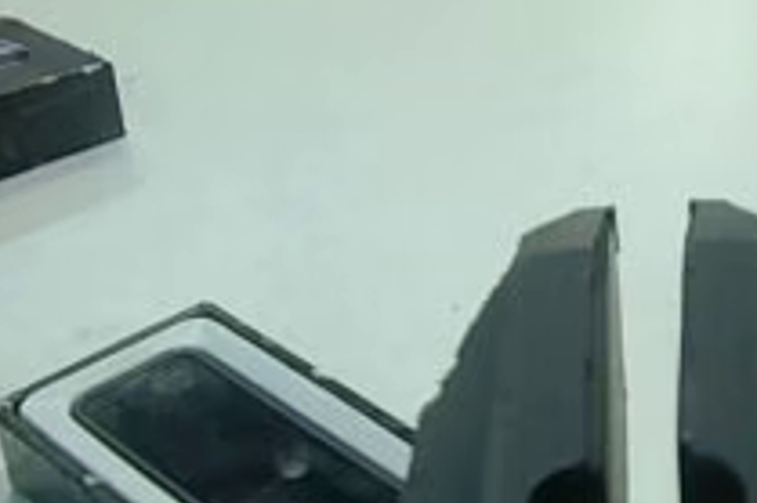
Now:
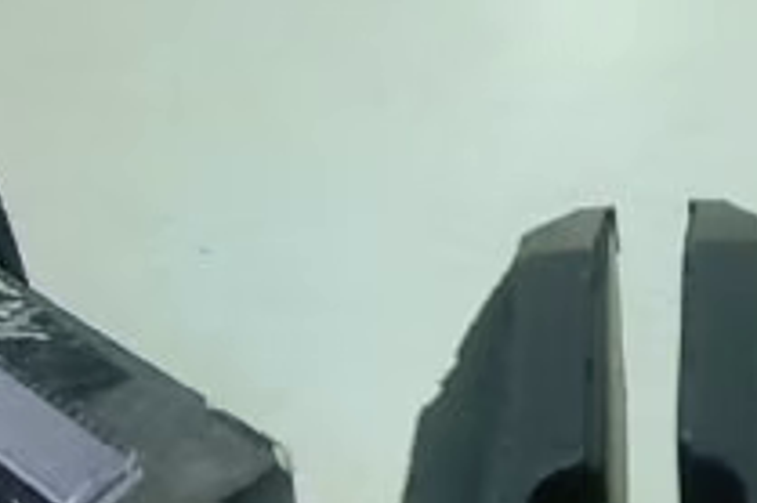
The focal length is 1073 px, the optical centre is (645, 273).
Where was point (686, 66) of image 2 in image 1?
out of view
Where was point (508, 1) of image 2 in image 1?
[712, 85]
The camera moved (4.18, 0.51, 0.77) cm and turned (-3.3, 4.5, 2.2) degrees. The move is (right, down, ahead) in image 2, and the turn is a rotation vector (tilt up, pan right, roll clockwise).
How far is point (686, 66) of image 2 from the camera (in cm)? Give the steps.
Match in image 1: out of view, so can't triangulate
Estimated depth ≈ 38.1 cm
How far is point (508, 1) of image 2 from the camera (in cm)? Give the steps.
Match in image 1: (712, 85)
Lens distortion: small
Corrected for the turn = (712, 85) rotated by (3.3, -4.5, -2.2) degrees = (619, 20)
Parallax in x = 619 - 508 = 111 px
Pixels from centre = 619 - 645 = -26 px
Depth = (focal length · move right - pixels from centre · move ahead) / parallax = (1073 · 4.18 - (-26) · 0.77) / 111 = (4485.14 - (-20.02)) / 111 = 4505.16 / 111 = 40.6 cm
